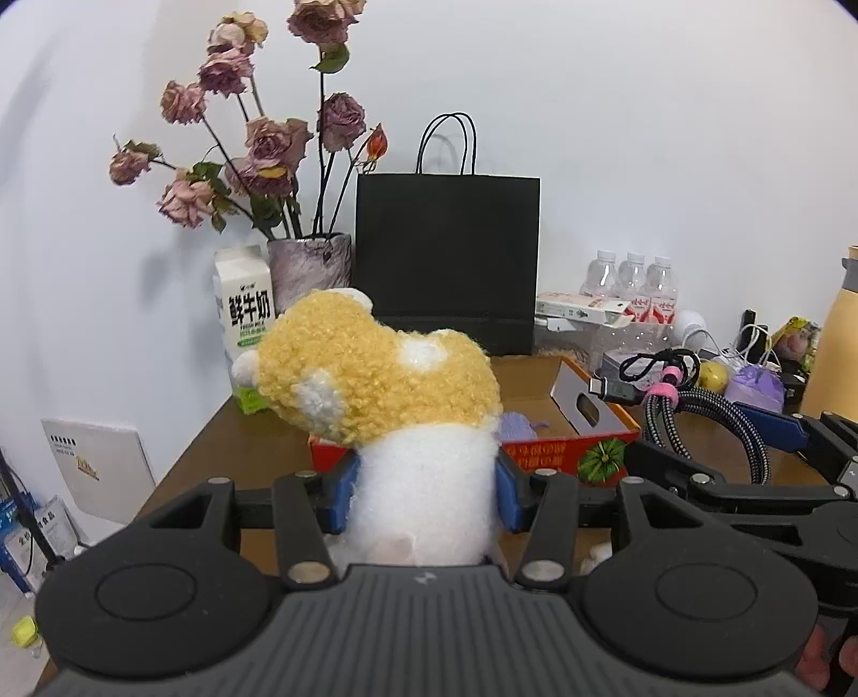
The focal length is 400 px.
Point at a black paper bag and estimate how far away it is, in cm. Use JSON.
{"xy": [445, 247], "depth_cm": 53.3}
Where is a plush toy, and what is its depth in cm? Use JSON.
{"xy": [415, 402], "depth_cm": 13.7}
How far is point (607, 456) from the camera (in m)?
0.37
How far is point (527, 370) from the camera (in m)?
0.58
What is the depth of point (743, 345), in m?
0.68
